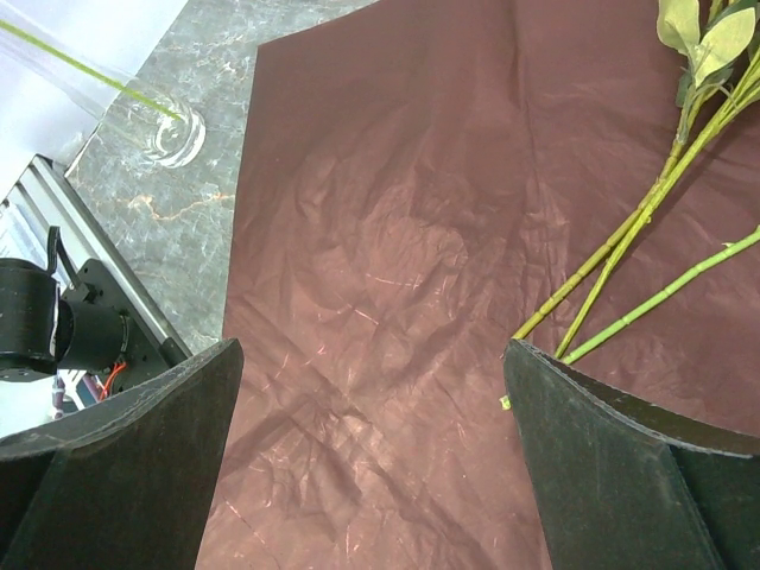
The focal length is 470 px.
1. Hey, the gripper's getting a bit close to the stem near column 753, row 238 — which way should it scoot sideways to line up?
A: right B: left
A
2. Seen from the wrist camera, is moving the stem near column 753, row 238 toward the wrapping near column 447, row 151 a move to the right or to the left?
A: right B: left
B
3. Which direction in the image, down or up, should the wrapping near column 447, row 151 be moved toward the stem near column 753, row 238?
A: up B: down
B
